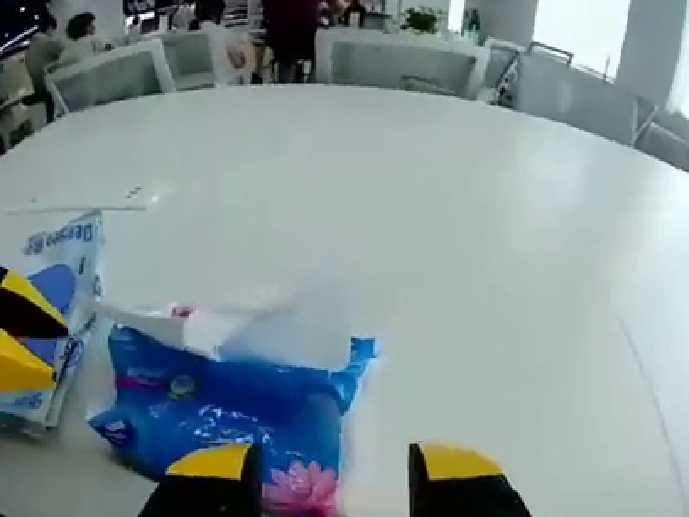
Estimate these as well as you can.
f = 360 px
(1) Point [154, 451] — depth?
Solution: about 5.2 in
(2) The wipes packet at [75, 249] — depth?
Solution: about 10.4 in
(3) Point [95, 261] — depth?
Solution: about 10.2 in
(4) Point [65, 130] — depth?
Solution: about 27.0 in
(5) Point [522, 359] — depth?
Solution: about 8.7 in
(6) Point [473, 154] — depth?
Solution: about 20.0 in
